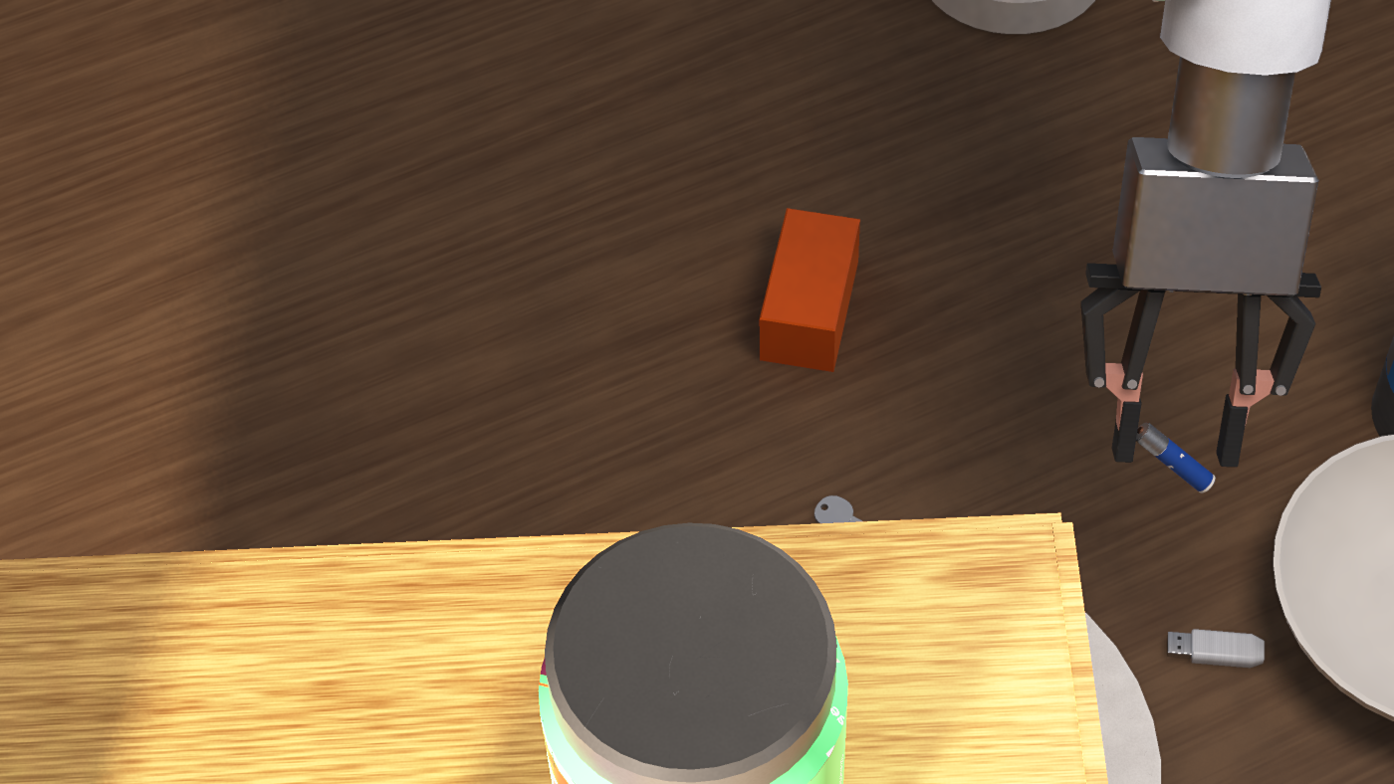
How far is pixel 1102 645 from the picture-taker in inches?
49.72

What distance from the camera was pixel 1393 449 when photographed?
1.295 metres

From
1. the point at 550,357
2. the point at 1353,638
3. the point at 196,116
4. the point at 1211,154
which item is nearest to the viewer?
the point at 1211,154

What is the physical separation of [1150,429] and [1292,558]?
0.154 meters

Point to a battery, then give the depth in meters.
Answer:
(1174,458), 1.175 meters

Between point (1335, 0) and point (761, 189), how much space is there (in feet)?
1.222

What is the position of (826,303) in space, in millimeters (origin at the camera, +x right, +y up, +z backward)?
(69, 47, -1355)

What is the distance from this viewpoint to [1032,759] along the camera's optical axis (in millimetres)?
670

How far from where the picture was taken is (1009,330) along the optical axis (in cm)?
139.1

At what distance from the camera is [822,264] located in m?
1.370

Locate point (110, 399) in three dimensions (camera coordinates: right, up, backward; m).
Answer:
(-0.320, -0.004, -1.382)

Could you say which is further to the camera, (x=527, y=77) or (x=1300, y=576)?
(x=527, y=77)

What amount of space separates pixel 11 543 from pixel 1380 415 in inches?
28.53

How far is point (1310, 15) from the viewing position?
104.4 cm

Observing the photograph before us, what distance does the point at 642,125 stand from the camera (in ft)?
4.856

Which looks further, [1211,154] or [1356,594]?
[1356,594]

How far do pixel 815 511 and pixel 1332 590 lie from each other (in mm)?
266

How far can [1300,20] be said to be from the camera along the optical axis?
1.042m
